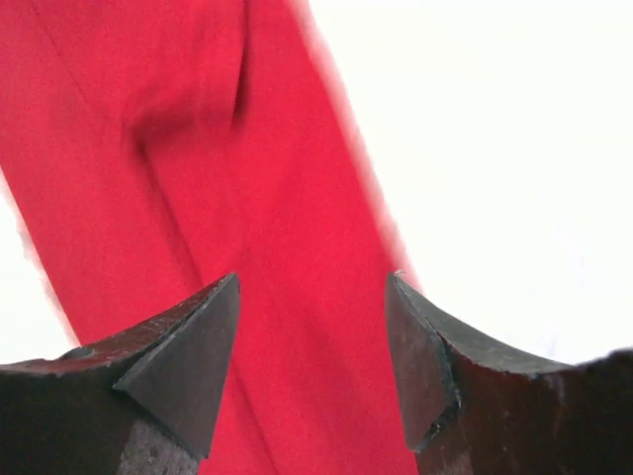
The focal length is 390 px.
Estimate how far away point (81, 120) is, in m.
0.281
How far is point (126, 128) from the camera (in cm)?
27.3
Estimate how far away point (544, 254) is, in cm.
29.3
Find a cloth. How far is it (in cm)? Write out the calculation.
Pixel: (176, 155)
Endpoints: (39, 254), (374, 220)
Size in pixels = sqrt((374 - 39)^2 + (254 - 220)^2) = 337 px
Real size ≈ 26.3 cm
Distance from the camera = focal length * real size / size in pixels = 390 * 26.3 / 337 = 30.4 cm
